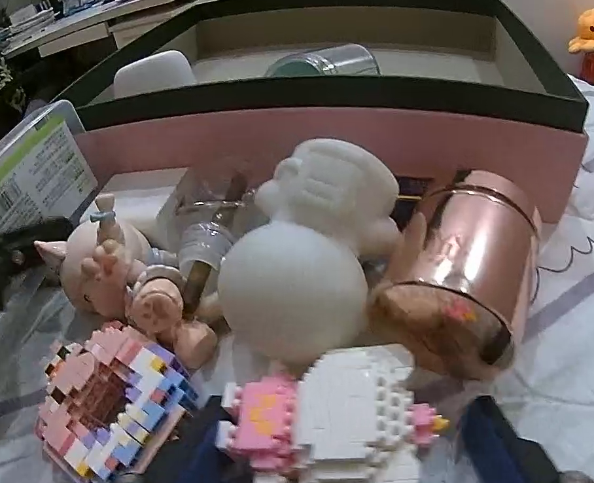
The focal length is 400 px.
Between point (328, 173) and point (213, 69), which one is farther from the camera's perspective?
point (213, 69)

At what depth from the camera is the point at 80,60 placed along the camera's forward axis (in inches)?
67.06

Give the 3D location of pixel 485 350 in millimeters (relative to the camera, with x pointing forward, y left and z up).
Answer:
(97, -50, -28)

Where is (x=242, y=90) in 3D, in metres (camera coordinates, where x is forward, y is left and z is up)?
(0.153, 0.023, 0.060)

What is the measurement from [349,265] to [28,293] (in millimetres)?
160

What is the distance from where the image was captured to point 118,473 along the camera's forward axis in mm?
89

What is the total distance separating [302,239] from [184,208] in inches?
3.11

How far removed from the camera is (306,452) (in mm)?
87

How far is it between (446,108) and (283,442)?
0.403 feet

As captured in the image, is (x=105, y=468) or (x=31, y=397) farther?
(x=31, y=397)

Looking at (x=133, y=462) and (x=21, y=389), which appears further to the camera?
(x=21, y=389)

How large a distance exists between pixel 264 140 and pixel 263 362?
0.090 meters

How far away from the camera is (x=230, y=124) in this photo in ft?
0.537

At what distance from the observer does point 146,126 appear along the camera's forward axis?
17.3cm

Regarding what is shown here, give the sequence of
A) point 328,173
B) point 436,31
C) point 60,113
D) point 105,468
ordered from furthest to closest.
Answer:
1. point 436,31
2. point 60,113
3. point 328,173
4. point 105,468

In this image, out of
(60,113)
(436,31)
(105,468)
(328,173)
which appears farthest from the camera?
(436,31)

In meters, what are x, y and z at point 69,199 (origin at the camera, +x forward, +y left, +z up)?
(0.172, 0.110, 0.024)

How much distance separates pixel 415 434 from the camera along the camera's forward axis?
8.8 cm

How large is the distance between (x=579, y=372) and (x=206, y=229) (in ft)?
0.459

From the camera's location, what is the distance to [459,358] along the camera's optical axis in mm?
105

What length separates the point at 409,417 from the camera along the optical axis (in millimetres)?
88

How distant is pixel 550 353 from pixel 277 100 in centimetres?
13.5

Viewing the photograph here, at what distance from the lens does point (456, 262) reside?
0.098 metres
